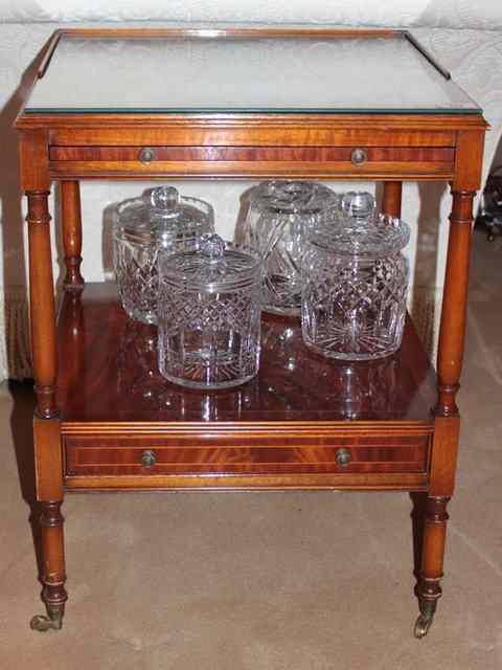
Prompt: What is the distance between the camera and the glass table top?
Response: Its depth is about 6 feet.

Prompt: Camera-to-cut glass jar at (355,284) range?
Response: 7 feet, roughly.

Prompt: From this vantage point, how far off is the glass jar lid at (212,266)?
Response: Looks like 6 feet.

Prompt: What's the camera depth reading for the two-tier side table at (292,384)?
Response: About 6 feet.

Prompt: Find the distance between the surface at (458,512) and the camera.
Response: Depth: 7 feet.

